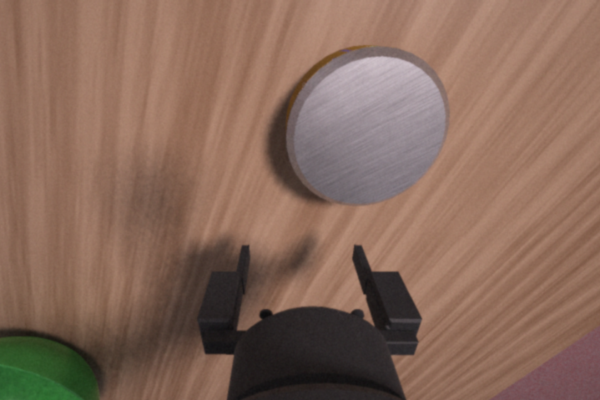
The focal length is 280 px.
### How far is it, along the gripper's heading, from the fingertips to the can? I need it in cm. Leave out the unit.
1.1

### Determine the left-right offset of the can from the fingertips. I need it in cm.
right by 3.1

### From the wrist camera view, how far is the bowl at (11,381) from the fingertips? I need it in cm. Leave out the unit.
37.4

